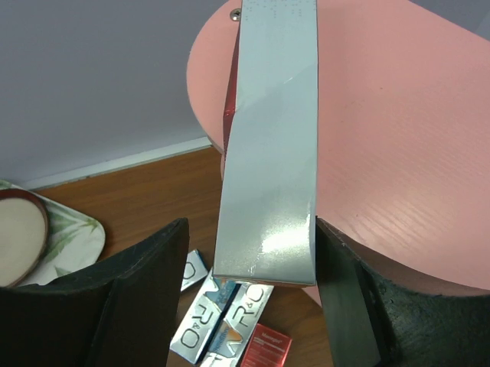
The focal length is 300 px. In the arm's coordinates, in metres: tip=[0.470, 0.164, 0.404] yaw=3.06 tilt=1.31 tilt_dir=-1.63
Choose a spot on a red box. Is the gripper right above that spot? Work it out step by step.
Red box: at (268, 348)
Spot straight below the gripper: (248, 224)
Error right in the picture ≈ -0.003 m
Error up in the picture ≈ -0.076 m
Picture right, in the arm's axes = (cos(yaw), sin(yaw)) = (cos(3.06), sin(3.06)) = (-0.997, 0.082)
Picture up, in the arm's axes = (-sin(yaw), cos(yaw)) = (-0.082, -0.997)
Move = error right · picture right + error up · picture up = -0.003 · (-0.997, 0.082) + (-0.076) · (-0.082, -0.997) = (0.009, 0.076) m
Goal = tip + move = (0.470, 0.164) + (0.009, 0.076) = (0.479, 0.240) m
Length of the move = √(0.009² + 0.076²) = 0.077 m
Lined up (within 0.02 m)? 0.077 ≥ 0.02, so no
